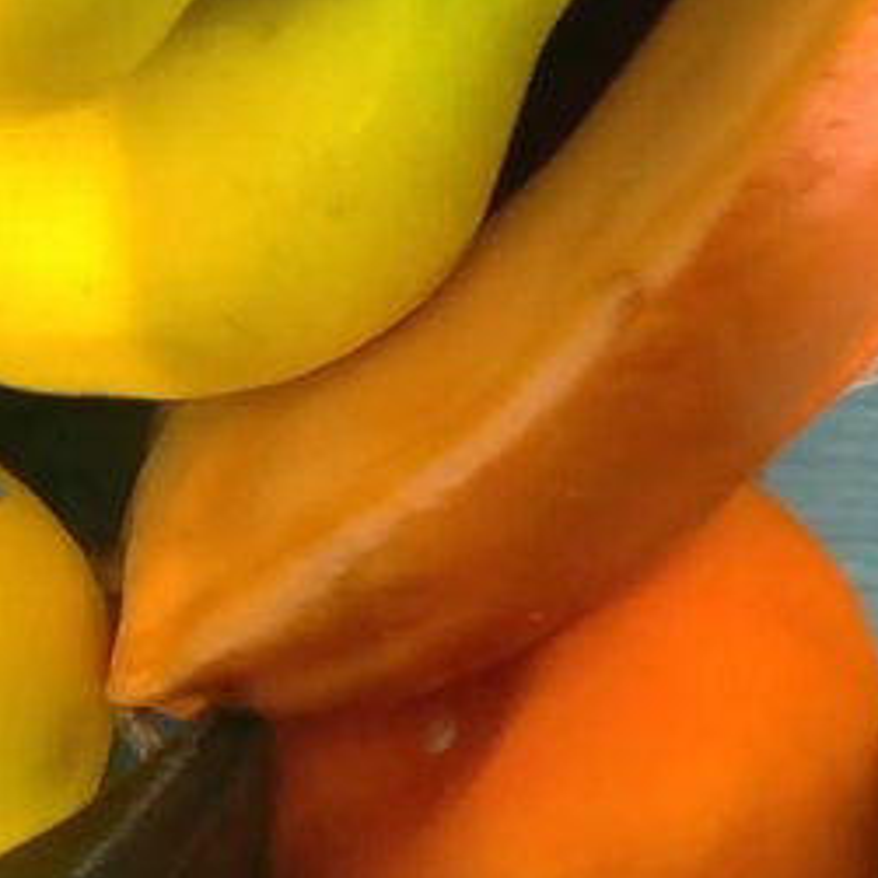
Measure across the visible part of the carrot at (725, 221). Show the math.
Physical span ≈ 3.1 cm
Edges: (605, 96), (864, 366)
Span in pixels = √((864 − 605)² + (366 − 96)²) = 374 px
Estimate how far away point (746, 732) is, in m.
0.128
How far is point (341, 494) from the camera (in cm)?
12.2
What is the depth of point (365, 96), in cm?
10.1
